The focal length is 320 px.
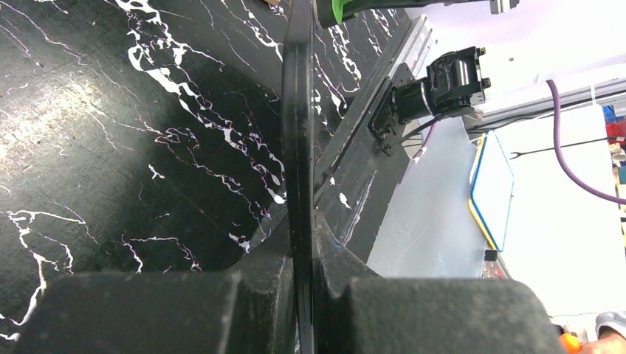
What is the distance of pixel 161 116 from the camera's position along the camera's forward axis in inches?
10.81

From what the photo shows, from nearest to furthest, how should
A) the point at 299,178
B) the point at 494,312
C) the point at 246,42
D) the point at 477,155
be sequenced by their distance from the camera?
the point at 494,312 < the point at 299,178 < the point at 246,42 < the point at 477,155

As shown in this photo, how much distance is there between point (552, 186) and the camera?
2492mm

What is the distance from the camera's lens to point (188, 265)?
0.273 m

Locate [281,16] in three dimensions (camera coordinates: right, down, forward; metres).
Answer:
(-0.032, -0.204, 0.395)

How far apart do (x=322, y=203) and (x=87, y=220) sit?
252 mm

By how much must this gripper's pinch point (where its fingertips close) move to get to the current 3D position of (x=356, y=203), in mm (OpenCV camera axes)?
(72, 16, 301)

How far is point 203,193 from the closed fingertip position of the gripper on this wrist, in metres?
0.170

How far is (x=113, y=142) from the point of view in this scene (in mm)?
246

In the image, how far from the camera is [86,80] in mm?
238

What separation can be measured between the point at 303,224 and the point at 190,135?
241 millimetres

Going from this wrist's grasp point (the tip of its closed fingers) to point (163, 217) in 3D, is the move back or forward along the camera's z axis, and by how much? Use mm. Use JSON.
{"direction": "forward", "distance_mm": 115}

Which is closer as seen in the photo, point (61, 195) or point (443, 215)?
point (61, 195)

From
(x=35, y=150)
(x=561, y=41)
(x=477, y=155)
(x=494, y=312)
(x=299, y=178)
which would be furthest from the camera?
(x=477, y=155)

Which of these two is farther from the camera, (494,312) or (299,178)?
(299,178)

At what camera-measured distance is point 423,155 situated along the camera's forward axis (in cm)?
61.5

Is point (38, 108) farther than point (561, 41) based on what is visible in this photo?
No

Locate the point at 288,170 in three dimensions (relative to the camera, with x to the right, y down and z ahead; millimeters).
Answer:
(-4, -2, 73)

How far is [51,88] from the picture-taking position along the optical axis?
0.731 ft

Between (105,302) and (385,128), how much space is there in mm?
515

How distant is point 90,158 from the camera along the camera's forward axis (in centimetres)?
23.3

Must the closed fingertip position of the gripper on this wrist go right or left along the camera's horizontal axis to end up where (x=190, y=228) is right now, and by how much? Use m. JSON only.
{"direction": "left", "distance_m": 0.100}

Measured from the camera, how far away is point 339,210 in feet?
1.393

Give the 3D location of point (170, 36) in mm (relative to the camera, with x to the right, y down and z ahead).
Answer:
(-125, -132, 290)

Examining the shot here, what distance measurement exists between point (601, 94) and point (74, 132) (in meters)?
0.896

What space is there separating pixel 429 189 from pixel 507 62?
0.262 meters

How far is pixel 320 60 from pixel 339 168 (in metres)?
0.151
